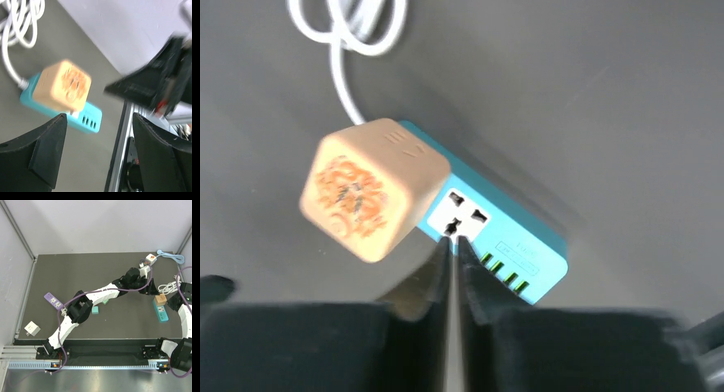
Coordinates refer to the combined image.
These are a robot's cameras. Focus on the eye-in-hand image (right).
Prompt: Say the depth of the plug at [368, 193]. Report lengths in inches.
Response: 6.4 inches

Prompt: What's the camera's distance to pixel [675, 158] in inches?
Response: 8.0 inches

Prompt: Let me know the depth of pixel [474, 291]. Report lengths in inches.
Response: 3.3 inches

Prompt: Estimate the camera's range to pixel [207, 233]. Report lengths in inches.
Response: 13.2 inches

Prompt: Find out if pixel [260, 16] is farther than 7 inches from the camera
Response: yes

Prompt: Measure how much further back pixel [543, 305] is relative to pixel [711, 87]. Report lengths in inches.
Response: 2.8 inches

Prompt: Tell me how far into the scene pixel [694, 33] sits, measured from the camera. Report lengths in inches.
Response: 7.2 inches

Prompt: Measure the plug at [368, 193] to pixel [474, 291], straight line. Report lengths in inches.
Response: 3.9 inches

